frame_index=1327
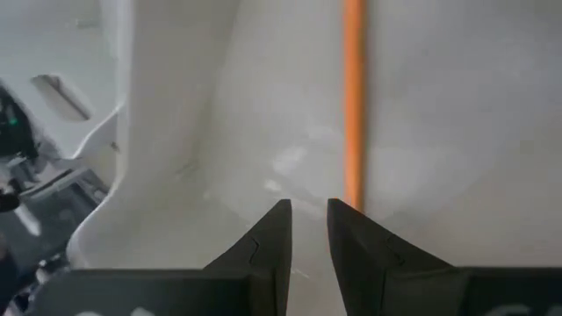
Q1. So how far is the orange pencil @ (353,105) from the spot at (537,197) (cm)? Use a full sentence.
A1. The estimated distance from the spot at (537,197) to the orange pencil @ (353,105) is 8.0 centimeters.

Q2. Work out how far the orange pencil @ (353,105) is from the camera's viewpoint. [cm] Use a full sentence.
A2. The estimated depth of the orange pencil @ (353,105) from the camera is 13.3 centimeters.

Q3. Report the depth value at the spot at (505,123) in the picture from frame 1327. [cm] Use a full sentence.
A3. The distance between the camera and the spot at (505,123) in the picture from frame 1327 comes out to 10.6 centimeters.

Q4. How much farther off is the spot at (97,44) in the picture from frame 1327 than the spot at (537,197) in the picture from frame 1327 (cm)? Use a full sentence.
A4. Seen from the camera, the spot at (97,44) in the picture from frame 1327 lies further off than the spot at (537,197) in the picture from frame 1327 by about 13.0 centimeters.

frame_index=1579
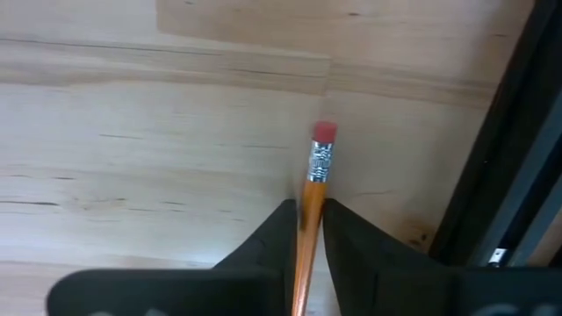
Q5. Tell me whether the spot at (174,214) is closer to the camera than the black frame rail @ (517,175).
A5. Nope

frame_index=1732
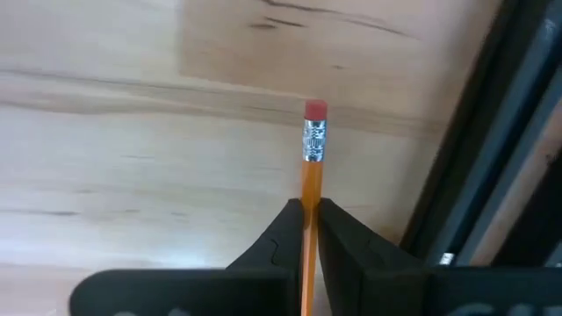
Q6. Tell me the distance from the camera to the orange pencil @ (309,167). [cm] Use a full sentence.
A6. The camera sees the orange pencil @ (309,167) at a depth of 10.2 centimeters.

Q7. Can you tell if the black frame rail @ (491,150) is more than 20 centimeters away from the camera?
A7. Nope

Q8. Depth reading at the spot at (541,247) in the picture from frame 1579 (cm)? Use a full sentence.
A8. Seen from the camera, the spot at (541,247) in the picture from frame 1579 lies at a depth of 12.2 centimeters.

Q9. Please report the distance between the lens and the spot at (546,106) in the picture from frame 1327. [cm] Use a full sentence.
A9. The spot at (546,106) in the picture from frame 1327 appears at a camera distance of 9.8 centimeters.

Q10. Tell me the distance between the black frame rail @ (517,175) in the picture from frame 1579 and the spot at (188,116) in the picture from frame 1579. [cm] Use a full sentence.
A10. Measured point to point, the black frame rail @ (517,175) in the picture from frame 1579 and the spot at (188,116) in the picture from frame 1579 are 10.4 centimeters apart.

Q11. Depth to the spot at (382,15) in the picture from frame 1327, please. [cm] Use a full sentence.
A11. The range from the camera to the spot at (382,15) in the picture from frame 1327 is 11.7 centimeters.

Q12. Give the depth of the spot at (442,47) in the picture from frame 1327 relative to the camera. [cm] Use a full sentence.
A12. Along the camera's viewing axis, the spot at (442,47) in the picture from frame 1327 is 10.9 centimeters out.

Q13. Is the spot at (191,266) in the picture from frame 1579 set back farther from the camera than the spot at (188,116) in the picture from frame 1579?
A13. Yep

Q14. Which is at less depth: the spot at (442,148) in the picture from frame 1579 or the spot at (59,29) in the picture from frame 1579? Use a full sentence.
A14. Looking at the spot at (442,148) in the picture from frame 1579 and the spot at (59,29) in the picture from frame 1579, the camera sits closer to the spot at (59,29) in the picture from frame 1579.

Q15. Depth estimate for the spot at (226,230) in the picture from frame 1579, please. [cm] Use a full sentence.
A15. Relative to the camera, the spot at (226,230) in the picture from frame 1579 sits at a depth of 11.5 centimeters.

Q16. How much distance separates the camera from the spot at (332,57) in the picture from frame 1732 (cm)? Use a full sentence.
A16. The z-distance from the camera to the spot at (332,57) in the picture from frame 1732 is 10.6 centimeters.

